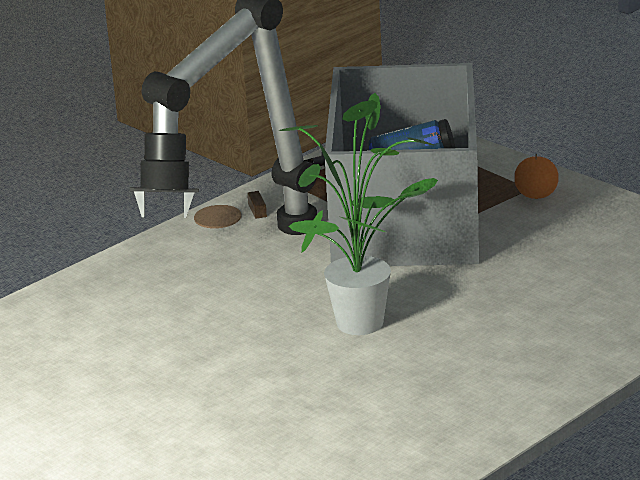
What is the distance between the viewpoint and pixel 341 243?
3517 mm

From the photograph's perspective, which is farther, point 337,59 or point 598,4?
point 598,4

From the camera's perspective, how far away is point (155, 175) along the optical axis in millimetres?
3366

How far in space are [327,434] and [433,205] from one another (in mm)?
566

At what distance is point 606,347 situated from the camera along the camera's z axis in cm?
325.6

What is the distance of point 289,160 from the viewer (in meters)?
3.595

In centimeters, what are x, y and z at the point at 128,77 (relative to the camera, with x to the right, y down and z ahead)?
(-55.7, -47.3, 584.9)

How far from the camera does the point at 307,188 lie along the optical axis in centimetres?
362.8

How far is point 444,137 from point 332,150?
240 mm

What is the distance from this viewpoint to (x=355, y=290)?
10.742 ft

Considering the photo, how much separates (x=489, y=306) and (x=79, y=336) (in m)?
0.692

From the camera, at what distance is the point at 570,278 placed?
136.34 inches

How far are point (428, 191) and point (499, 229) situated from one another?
232 mm

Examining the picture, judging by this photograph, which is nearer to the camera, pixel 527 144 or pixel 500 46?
pixel 527 144

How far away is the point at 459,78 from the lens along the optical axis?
3.759 meters

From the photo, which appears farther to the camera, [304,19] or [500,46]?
[500,46]

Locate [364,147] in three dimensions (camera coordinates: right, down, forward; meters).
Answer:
(0.085, -0.176, 3.835)
